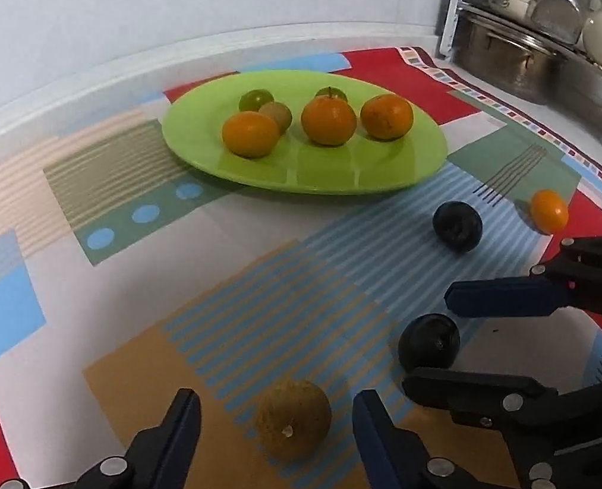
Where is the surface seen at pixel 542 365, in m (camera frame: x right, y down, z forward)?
(0.125, 0.056, 0.150)

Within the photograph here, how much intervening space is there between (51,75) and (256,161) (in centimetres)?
20.2

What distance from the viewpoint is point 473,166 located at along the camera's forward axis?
282 mm

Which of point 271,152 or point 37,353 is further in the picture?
point 271,152

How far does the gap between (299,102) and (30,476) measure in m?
0.33

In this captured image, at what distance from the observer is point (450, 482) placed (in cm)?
6.3

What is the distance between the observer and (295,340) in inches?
5.90

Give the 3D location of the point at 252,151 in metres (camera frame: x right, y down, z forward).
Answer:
(-0.030, -0.060, 0.229)

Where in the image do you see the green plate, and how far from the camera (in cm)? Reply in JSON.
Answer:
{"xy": [400, 169], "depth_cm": 23.1}

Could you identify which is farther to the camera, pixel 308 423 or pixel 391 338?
pixel 391 338

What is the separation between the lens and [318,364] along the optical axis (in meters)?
0.14

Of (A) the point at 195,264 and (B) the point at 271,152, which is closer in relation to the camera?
(A) the point at 195,264

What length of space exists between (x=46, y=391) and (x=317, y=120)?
0.23 metres

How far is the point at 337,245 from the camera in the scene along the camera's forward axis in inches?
7.61

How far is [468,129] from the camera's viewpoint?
1.121 feet

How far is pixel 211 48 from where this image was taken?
0.32 metres

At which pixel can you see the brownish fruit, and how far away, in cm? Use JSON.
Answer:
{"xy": [293, 420], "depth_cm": 10.3}

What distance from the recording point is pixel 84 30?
22.9 cm
